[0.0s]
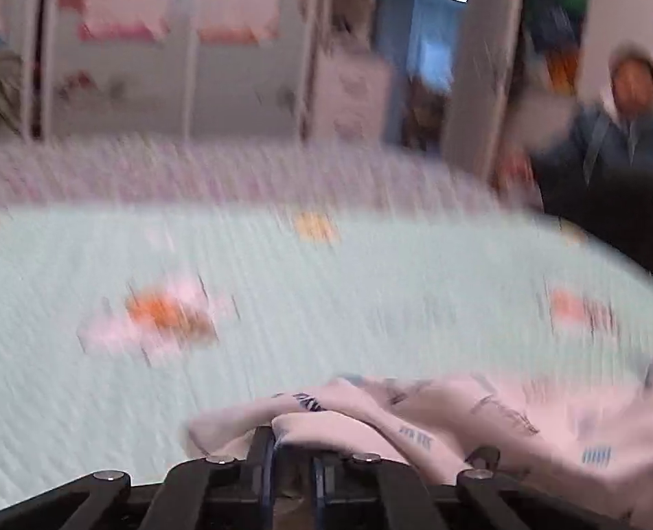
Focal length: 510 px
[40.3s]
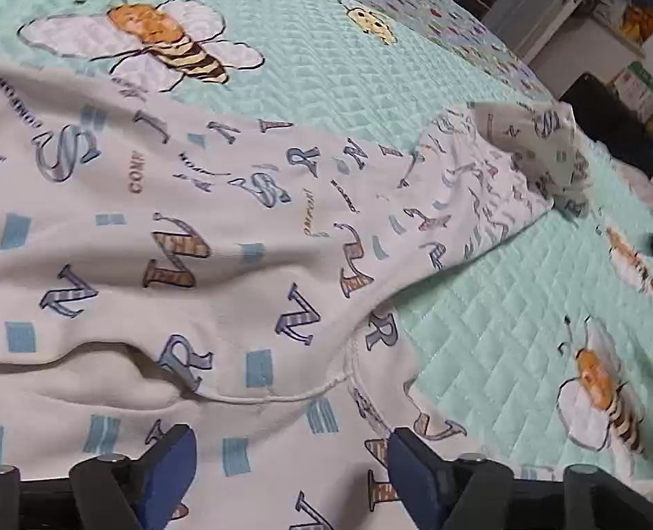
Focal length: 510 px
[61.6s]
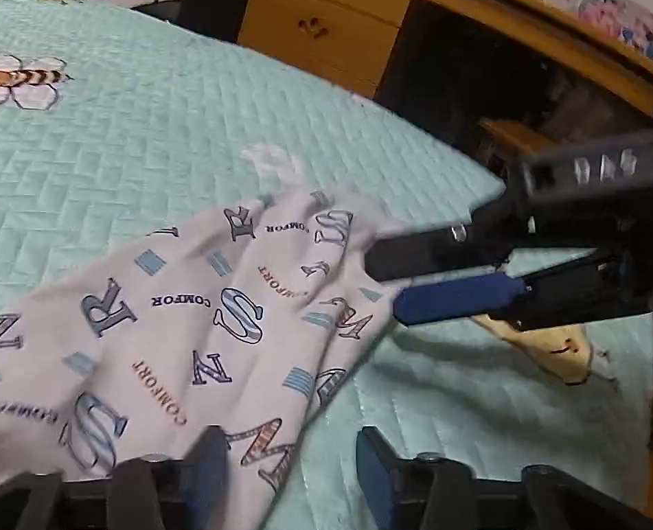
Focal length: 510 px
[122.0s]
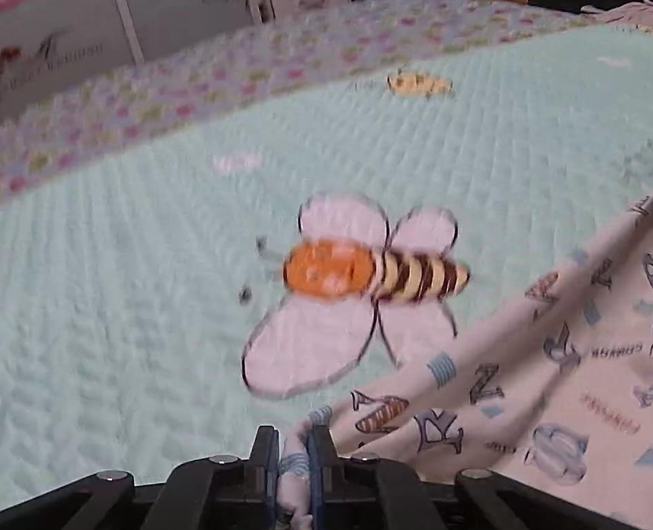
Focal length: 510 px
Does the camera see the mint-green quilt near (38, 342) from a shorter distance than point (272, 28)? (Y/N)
Y
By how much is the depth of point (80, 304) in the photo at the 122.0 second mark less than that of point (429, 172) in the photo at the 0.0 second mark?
114cm
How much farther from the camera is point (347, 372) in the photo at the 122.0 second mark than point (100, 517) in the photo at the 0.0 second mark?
17cm
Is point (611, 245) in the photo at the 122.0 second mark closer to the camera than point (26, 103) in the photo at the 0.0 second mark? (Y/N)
Y
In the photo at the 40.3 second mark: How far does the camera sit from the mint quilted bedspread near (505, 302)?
31cm
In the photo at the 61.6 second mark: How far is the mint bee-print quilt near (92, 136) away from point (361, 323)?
24cm
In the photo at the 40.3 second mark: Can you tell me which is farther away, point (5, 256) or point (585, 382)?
point (585, 382)
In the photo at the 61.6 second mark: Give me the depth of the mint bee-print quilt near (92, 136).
33cm
